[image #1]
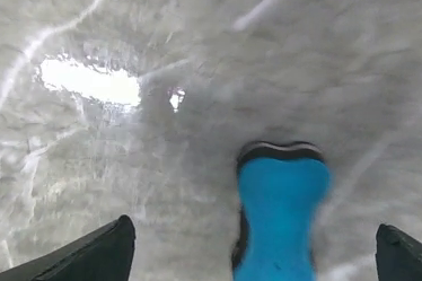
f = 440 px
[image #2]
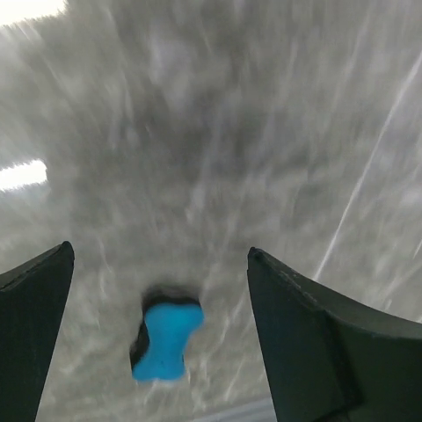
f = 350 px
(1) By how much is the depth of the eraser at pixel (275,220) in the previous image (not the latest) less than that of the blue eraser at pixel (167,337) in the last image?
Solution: 0.04 m
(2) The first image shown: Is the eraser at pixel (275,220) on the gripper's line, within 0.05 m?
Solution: Yep
